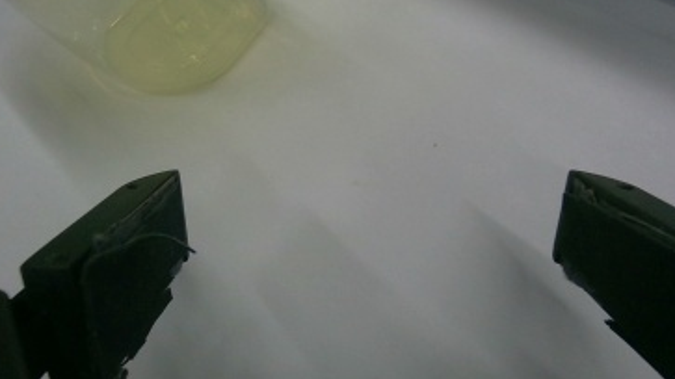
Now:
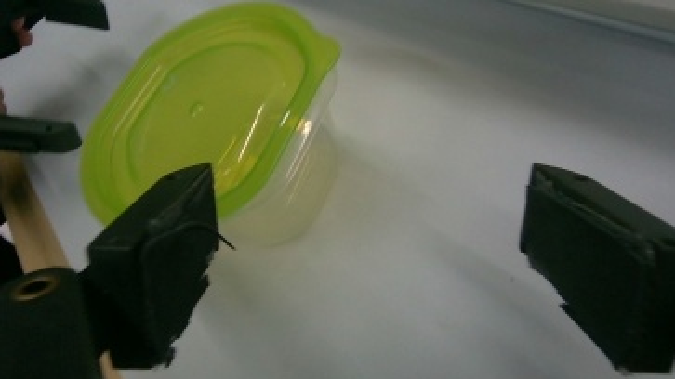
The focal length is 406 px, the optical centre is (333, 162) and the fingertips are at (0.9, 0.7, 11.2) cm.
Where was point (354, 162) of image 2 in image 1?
[282, 23]
